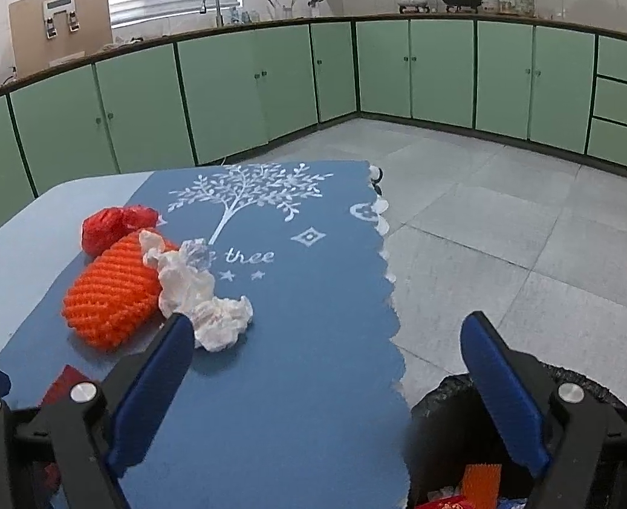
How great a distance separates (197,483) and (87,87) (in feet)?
5.605

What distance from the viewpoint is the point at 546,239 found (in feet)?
3.648

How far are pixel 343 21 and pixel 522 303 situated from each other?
217.5 cm

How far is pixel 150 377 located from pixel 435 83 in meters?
2.371

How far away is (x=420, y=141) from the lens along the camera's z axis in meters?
2.031

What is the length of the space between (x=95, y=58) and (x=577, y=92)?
2369mm

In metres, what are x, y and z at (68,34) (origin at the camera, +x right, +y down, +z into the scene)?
(-1.212, -1.018, 1.256)

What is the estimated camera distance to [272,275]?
0.988ft

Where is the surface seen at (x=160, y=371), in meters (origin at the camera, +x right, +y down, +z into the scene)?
(-0.041, 0.032, 0.090)

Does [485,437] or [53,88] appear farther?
[53,88]

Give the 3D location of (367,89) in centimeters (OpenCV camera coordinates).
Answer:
(37.9, -117.4, 243.0)

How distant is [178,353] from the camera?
0.102 meters

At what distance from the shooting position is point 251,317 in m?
0.251

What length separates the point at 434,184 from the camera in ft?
5.082

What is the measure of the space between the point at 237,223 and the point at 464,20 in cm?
205.2

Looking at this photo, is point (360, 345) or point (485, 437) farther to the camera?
point (485, 437)

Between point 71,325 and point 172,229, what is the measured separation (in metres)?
0.175

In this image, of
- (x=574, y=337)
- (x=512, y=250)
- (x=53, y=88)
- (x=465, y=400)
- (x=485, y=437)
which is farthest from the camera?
(x=53, y=88)

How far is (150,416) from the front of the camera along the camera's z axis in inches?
3.20

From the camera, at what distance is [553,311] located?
843 mm

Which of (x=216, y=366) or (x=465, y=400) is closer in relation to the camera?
(x=216, y=366)

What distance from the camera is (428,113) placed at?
2180 millimetres

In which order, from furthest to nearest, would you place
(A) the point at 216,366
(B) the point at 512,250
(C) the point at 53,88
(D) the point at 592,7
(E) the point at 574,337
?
1. (D) the point at 592,7
2. (C) the point at 53,88
3. (B) the point at 512,250
4. (E) the point at 574,337
5. (A) the point at 216,366
